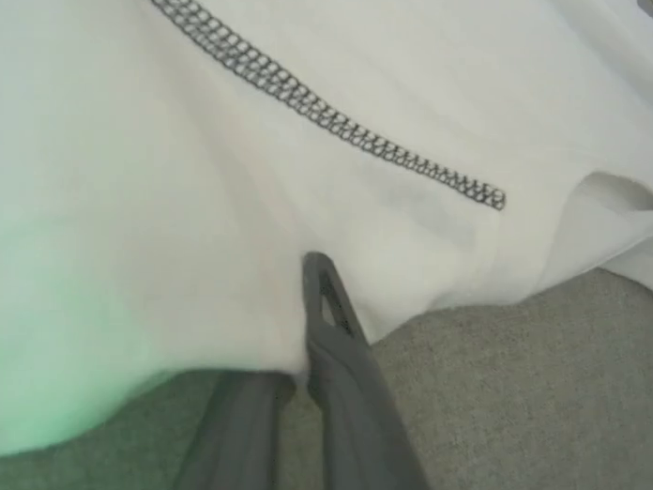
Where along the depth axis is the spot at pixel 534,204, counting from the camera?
132 millimetres
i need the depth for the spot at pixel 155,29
95 millimetres
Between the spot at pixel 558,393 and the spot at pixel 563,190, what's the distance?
63 millimetres
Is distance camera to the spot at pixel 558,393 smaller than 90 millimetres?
no
